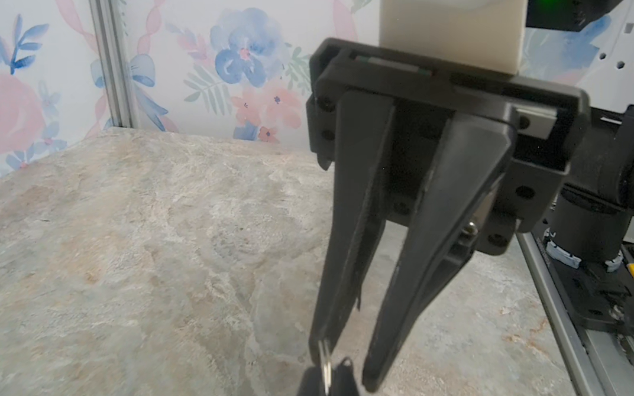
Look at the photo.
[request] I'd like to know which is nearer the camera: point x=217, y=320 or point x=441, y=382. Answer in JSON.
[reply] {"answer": "point x=441, y=382"}
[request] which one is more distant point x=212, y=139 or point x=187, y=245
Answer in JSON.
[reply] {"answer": "point x=212, y=139"}
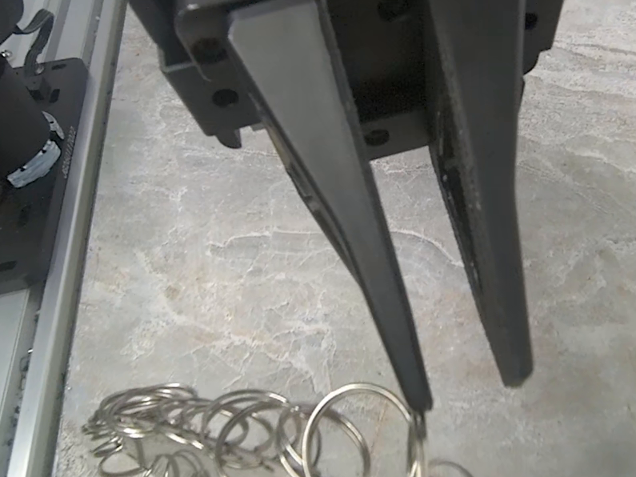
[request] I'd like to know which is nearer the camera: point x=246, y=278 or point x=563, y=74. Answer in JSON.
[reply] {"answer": "point x=246, y=278"}
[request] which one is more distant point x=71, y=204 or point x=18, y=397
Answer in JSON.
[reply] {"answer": "point x=71, y=204"}
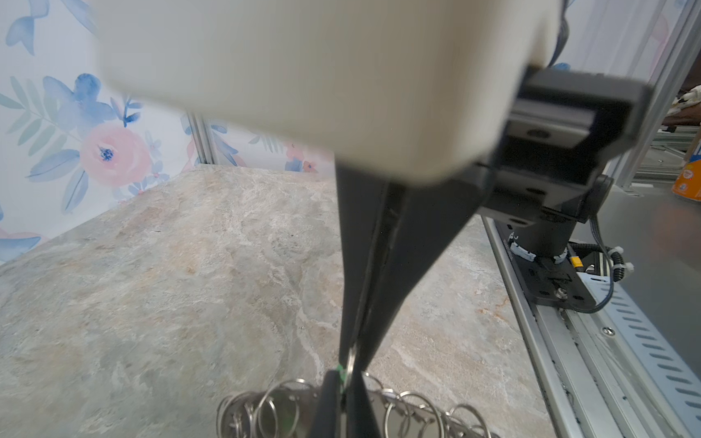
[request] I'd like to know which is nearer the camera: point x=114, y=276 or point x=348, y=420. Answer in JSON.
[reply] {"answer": "point x=348, y=420"}
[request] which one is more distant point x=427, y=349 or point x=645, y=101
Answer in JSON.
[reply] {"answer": "point x=427, y=349"}
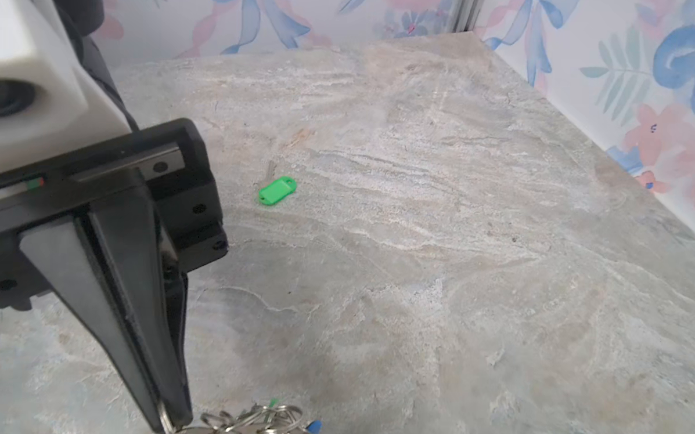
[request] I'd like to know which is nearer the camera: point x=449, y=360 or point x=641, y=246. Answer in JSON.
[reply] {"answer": "point x=449, y=360"}
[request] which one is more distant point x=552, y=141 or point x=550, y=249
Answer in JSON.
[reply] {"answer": "point x=552, y=141"}
